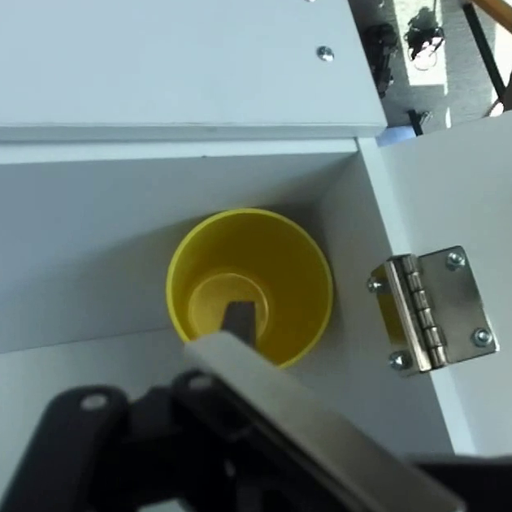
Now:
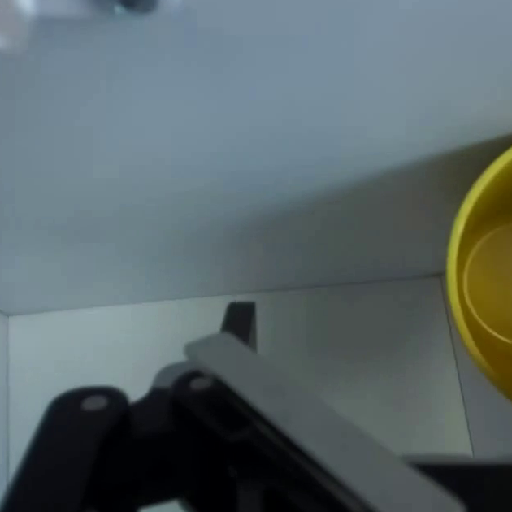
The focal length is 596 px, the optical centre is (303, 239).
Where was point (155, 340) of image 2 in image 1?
out of view
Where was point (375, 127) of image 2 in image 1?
[79, 234]
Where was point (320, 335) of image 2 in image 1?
[126, 372]
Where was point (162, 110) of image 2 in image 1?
out of view
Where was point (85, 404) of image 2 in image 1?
on the gripper
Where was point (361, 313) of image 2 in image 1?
[158, 353]
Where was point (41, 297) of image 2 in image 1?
out of view
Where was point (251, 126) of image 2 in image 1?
[6, 238]
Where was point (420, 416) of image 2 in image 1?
hidden
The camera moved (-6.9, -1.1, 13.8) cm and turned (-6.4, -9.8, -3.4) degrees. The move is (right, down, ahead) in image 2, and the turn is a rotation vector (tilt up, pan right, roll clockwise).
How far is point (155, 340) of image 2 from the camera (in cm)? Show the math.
In image 1: out of view, so can't triangulate
Depth ~ 32.0 cm
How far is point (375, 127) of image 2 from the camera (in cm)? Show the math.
In image 1: (79, 234)
Lens distortion: small
With the camera's turn undone = (79, 234) rotated by (6.4, 9.8, 3.4) degrees = (191, 159)
Parallax in x = 191 - 375 = -184 px
Pixels from centre = 191 - 303 = -112 px
Depth = (focal length * move right - pixels from centre * move ahead) / parallax = (596 * (-6.9) - (-112) * 13.8) / (-184) = (-4112.4 - (-1545.6)) / (-184) = -2566.8 / (-184) = 14.0 cm
